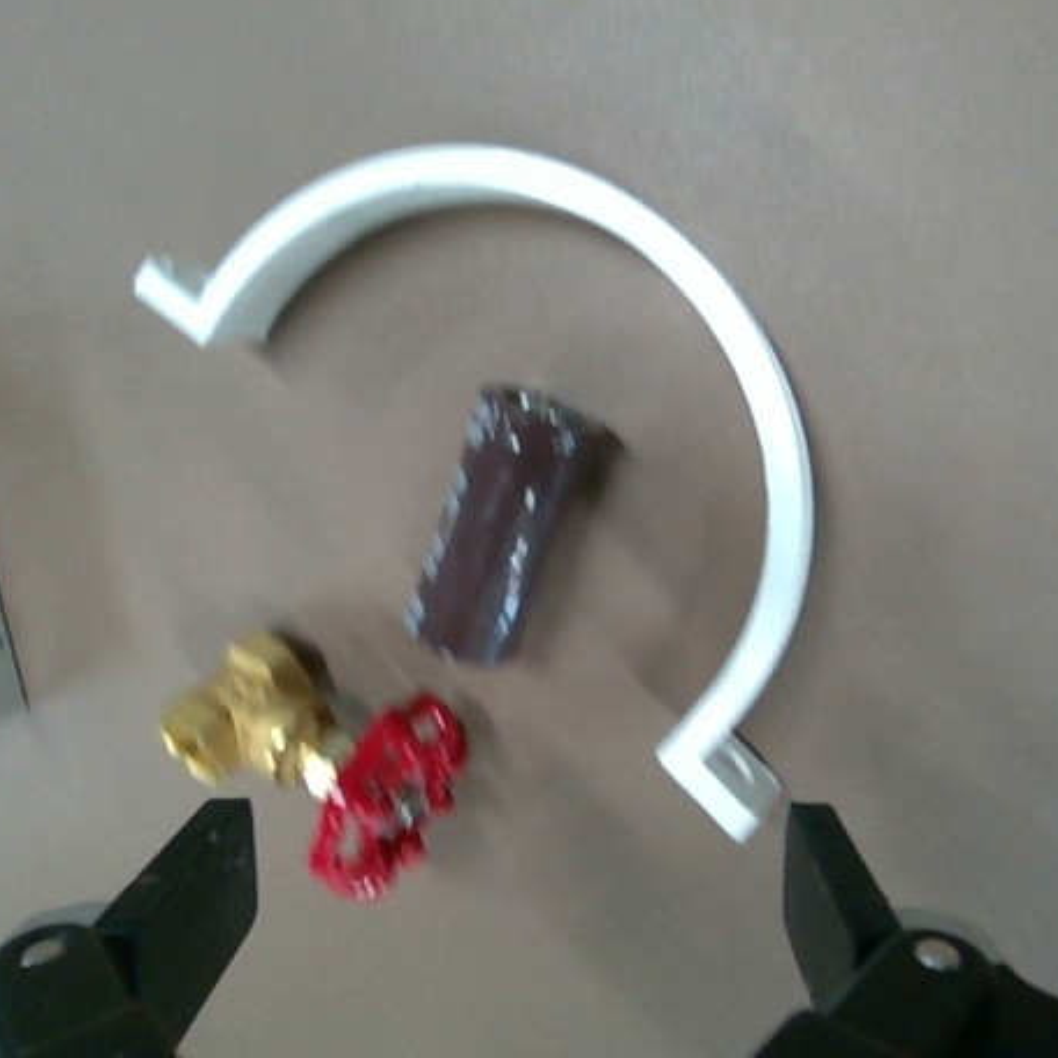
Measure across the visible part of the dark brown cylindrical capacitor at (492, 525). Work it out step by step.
Actual size ≈ 6.4 cm
Endpoints: (430, 643), (559, 401)
Apparent size = √((559 - 430)² + (643 - 401)²) = 274 px
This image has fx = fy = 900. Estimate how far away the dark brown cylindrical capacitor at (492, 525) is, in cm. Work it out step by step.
Distance = focal length × actual size / apparent size = 900 × 6.4 / 274 = 21.0 cm
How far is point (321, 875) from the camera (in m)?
0.209
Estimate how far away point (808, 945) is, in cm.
13.5
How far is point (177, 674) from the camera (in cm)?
27.1
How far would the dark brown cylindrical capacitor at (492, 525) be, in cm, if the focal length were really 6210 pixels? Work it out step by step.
Distance = focal length × actual size / apparent size = 6210 × 6.4 / 274 = 145.1 cm
